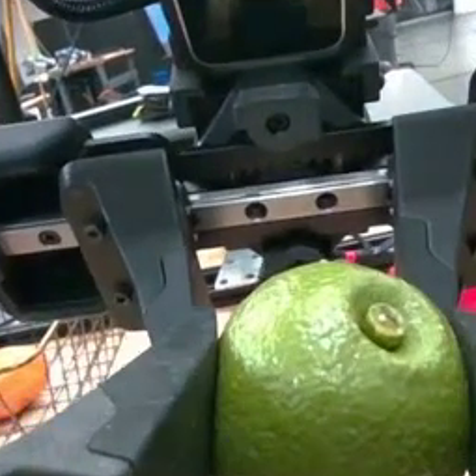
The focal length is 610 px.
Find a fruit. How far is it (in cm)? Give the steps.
Position in the image: (342, 387)
Opposite edges: (217, 405), (470, 424)
Span in the image = sqrt((470 - 217)**2 + (424 - 405)**2) = 254 px
True span ~ 3.8 cm
Distance from the camera = focal length * true span / span in the image = 610 * 3.8 / 254 = 9.1 cm
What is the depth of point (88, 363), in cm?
61.9
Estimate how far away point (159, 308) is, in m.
0.14
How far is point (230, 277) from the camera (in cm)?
68.5
